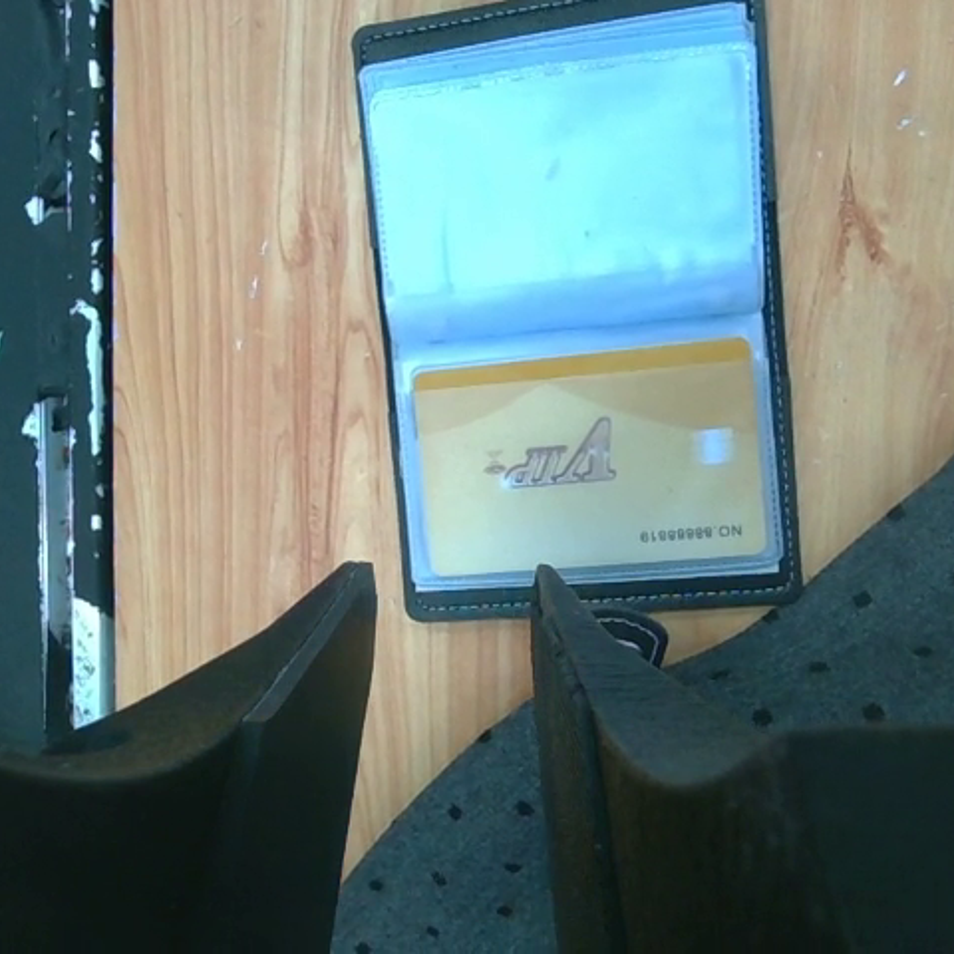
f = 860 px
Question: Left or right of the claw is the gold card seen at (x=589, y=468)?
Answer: Right

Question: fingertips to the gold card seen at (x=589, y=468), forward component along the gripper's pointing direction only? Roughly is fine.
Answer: 0.06 m

